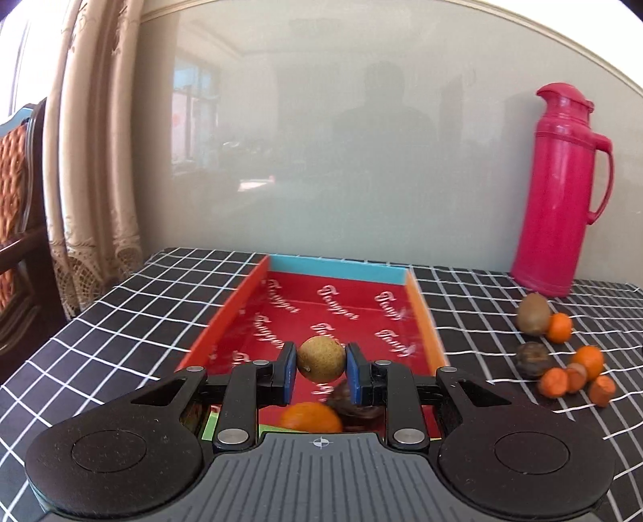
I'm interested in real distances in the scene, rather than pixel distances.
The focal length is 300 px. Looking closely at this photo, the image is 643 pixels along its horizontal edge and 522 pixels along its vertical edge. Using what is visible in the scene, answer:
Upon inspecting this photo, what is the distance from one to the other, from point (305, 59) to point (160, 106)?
30.6 cm

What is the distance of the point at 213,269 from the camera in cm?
44.7

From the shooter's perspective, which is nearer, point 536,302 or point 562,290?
point 536,302

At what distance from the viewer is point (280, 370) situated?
0.349 feet

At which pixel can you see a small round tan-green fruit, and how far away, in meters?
(322,358), 0.127 meters

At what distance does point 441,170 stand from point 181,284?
46.7cm

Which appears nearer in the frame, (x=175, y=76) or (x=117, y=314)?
(x=117, y=314)

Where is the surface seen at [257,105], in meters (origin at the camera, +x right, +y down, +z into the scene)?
(-0.116, -0.310, 0.470)

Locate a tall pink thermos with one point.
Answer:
[561, 193]

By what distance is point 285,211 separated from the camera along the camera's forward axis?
0.540 m

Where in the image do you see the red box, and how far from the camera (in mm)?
(342,309), 352 mm

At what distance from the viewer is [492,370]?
254 millimetres

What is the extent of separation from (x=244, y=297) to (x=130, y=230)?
15.98 inches

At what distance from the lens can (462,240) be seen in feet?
1.718

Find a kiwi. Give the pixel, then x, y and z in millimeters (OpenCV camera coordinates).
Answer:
(533, 312), at (257, 43, 297)

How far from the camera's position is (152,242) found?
0.589 m

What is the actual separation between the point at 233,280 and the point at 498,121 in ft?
1.766

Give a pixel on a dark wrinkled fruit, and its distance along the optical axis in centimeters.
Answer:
(356, 415), 18.1 centimeters

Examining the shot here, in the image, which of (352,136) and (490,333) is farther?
(352,136)

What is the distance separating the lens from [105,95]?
391 millimetres

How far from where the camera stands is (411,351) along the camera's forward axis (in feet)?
0.876

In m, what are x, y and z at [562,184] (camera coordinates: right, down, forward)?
(0.399, -0.153, 0.360)
